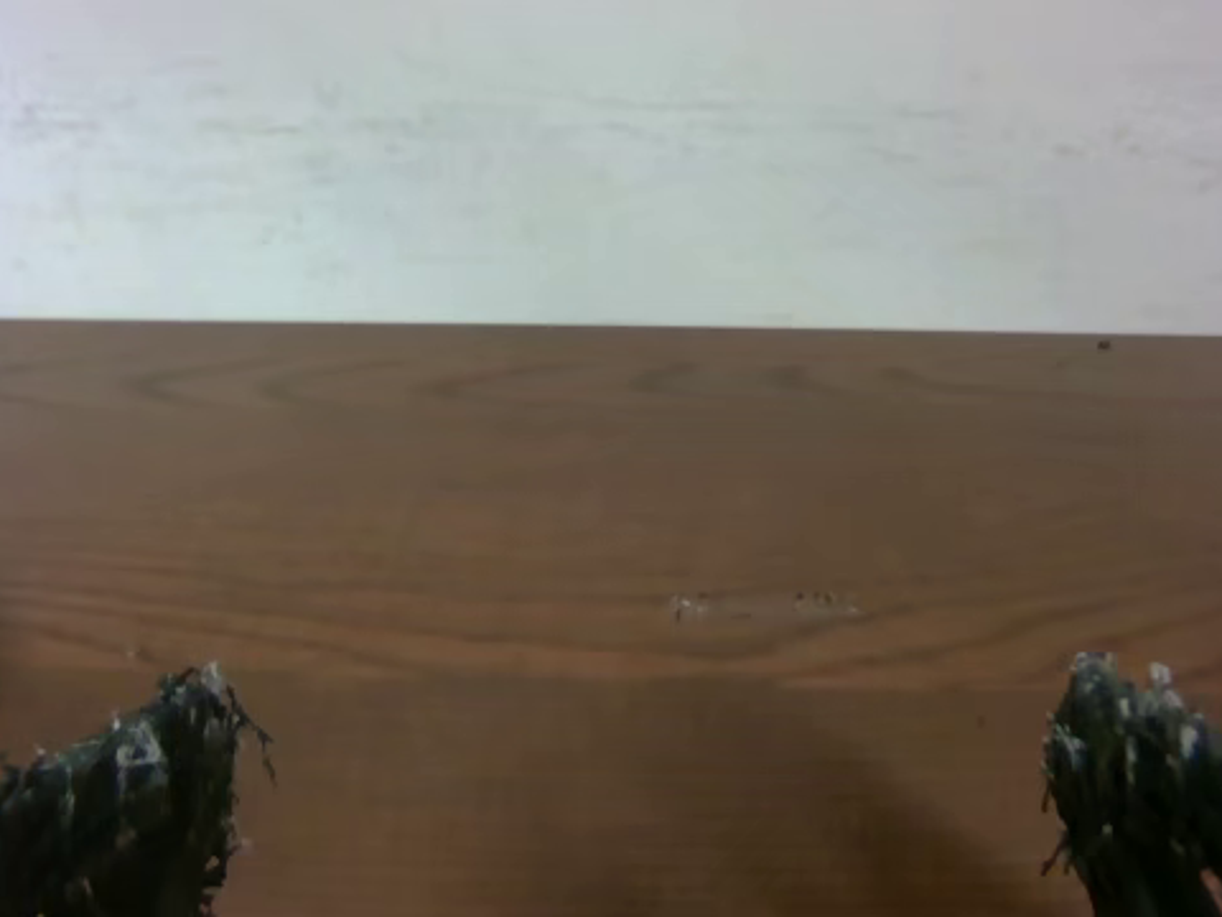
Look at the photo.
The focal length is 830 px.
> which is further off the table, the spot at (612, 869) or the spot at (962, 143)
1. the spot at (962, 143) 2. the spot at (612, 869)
1.
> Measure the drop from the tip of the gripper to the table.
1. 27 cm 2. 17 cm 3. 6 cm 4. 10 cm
2.
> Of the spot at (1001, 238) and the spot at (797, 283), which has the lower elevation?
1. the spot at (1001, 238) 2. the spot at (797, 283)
2.
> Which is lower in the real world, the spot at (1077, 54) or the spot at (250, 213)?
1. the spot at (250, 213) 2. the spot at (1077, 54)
1.
